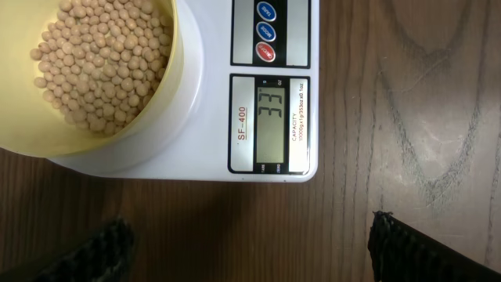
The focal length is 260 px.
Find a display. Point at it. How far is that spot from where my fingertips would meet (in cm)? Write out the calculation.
Where the fingertips would meet: pixel (249, 231), depth ≈ 9.5 cm
Display: pixel (272, 124), depth ≈ 17.5 cm
Forward = object depth - fingertip depth = 17.5 - 9.5 = 8.0 cm
Right of the fingertips ≈ 1.4 cm
Down from the fingertips ≈ -4.5 cm
Straight-line distance = √(forward² + right² + down²) = √(8.0² + 1.4² + (-4.5)²) = 9.3 cm
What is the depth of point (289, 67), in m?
0.18
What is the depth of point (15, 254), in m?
0.20
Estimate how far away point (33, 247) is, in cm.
20.1
